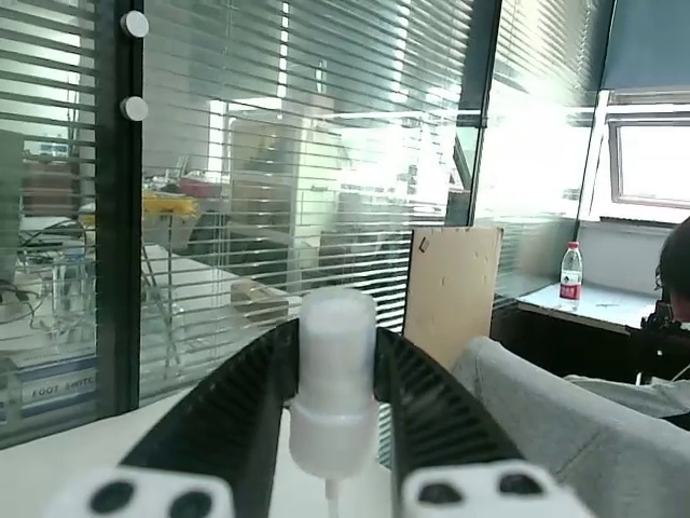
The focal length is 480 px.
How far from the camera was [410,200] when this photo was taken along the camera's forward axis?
1142 millimetres

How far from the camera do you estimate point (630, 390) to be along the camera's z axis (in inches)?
21.01

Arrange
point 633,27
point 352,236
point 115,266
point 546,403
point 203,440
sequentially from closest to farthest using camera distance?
point 203,440, point 546,403, point 115,266, point 352,236, point 633,27

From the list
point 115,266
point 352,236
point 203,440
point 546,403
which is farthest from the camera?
point 352,236

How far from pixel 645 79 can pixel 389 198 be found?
3.918 feet

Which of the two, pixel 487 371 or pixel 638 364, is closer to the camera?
pixel 487 371

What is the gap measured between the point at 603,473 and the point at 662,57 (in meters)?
1.681

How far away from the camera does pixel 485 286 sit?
4.331ft

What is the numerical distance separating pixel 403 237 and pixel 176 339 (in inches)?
22.37

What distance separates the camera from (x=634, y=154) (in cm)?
182.1

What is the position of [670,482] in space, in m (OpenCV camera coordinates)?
(0.260, 0.185, 0.402)

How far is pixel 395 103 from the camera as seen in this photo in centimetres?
103.8

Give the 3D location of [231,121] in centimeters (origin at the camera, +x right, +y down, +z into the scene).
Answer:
(-20.1, -22.1, 78.2)

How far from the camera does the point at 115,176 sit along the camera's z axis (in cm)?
67.4

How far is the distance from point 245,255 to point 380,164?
368mm

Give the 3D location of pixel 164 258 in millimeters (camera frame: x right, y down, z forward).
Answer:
(-296, -1, 749)

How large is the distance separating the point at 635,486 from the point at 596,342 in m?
1.342

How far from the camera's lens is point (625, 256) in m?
1.933

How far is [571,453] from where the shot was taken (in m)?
0.459

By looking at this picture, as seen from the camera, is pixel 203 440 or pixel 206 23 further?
pixel 206 23

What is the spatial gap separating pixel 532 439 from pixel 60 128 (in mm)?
664

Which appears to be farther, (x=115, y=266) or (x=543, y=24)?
(x=543, y=24)

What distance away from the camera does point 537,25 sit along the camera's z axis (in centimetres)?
136.3
